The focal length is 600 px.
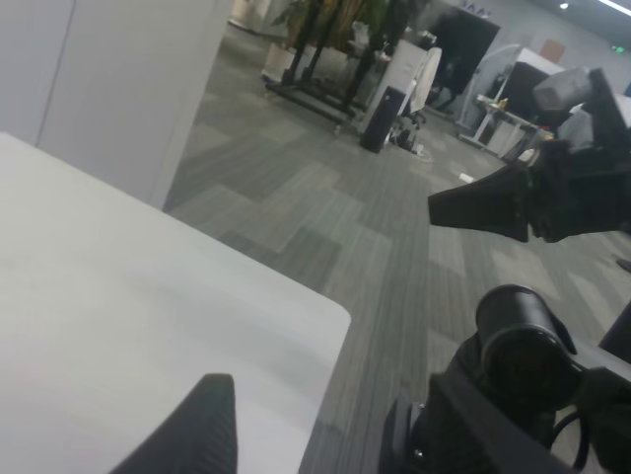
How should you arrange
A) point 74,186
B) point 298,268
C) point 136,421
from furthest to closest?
point 298,268
point 74,186
point 136,421

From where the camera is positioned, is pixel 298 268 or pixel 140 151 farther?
pixel 298 268

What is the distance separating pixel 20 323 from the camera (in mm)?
364

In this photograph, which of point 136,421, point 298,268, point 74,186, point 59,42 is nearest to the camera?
point 136,421

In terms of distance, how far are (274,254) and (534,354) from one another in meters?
1.521

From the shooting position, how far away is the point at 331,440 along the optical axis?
119.7cm

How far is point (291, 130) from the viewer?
283.3 centimetres

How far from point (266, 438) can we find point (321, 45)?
347.9 cm

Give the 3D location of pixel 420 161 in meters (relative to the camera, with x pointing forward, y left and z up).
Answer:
(3.784, -0.671, 0.455)

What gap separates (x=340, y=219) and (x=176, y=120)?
3.700ft

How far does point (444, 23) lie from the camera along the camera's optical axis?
12.418 feet

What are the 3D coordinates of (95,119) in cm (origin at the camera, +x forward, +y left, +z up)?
(91.3, 33.1, 17.2)

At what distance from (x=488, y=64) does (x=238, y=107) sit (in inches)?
85.09

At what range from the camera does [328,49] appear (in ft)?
12.260

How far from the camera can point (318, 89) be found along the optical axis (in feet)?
12.357

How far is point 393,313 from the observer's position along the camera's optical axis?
1.769 metres

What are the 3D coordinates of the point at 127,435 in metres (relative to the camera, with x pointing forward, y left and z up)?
(0.334, 0.103, -0.111)

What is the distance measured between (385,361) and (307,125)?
1749 mm

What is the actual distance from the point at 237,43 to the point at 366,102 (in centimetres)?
99.6

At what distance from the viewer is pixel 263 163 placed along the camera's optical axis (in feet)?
7.777

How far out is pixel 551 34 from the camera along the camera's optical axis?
13.389 ft

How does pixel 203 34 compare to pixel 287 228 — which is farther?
pixel 287 228

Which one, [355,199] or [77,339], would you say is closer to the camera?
[77,339]
